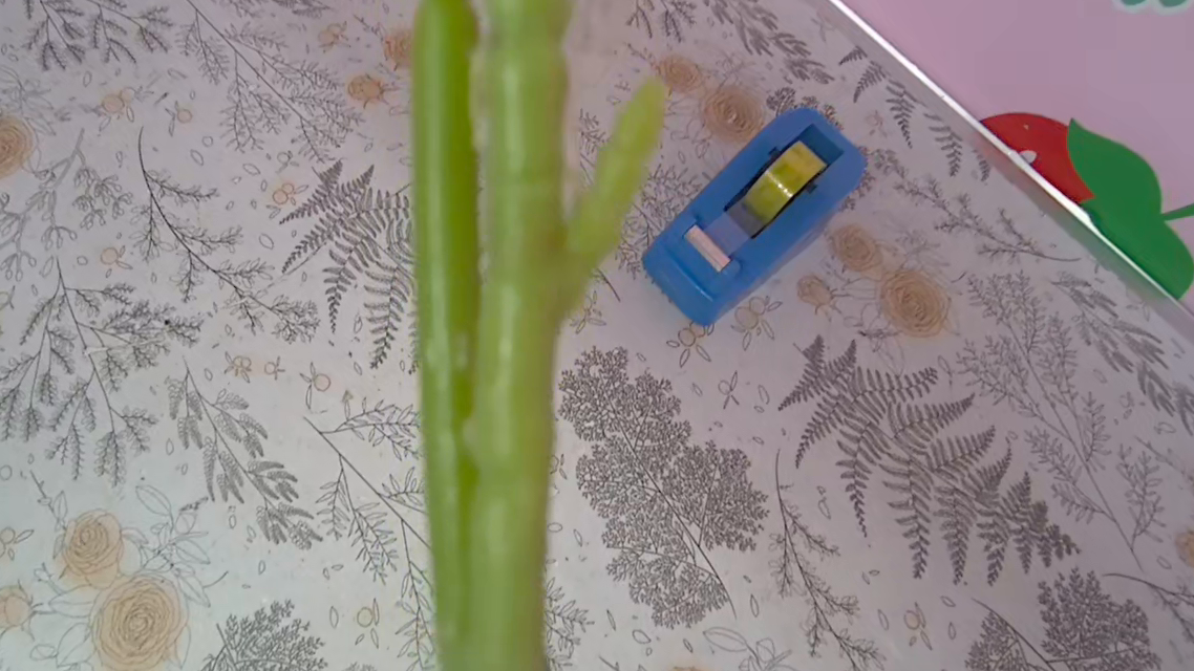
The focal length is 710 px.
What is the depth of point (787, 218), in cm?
37.4
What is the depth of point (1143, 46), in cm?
38.8
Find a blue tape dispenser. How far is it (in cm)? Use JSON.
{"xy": [782, 186], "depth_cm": 36.3}
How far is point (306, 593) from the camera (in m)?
0.328
